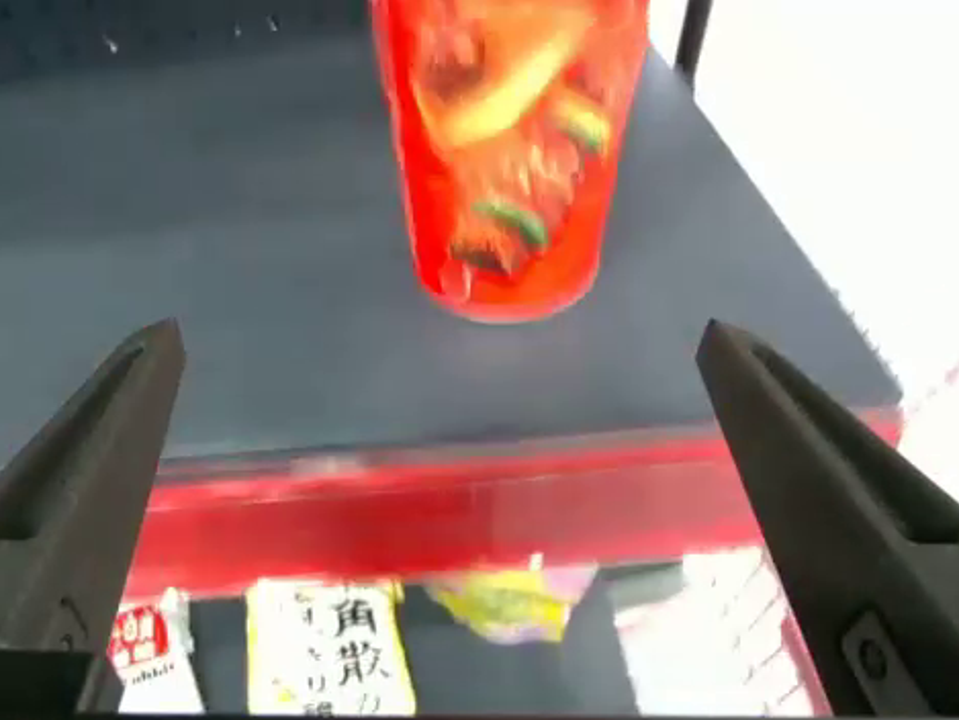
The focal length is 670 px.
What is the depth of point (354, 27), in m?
0.39
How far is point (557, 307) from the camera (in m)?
0.23
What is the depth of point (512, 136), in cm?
17.5
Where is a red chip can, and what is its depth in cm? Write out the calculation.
Position in the image: (512, 140)
Edges: (399, 159), (618, 159)
Span in the image = 618 - 399 = 219 px
Actual span: about 6.3 cm
Distance from the camera = focal length * actual span / span in the image = 670 * 6.3 / 219 = 19.3 cm
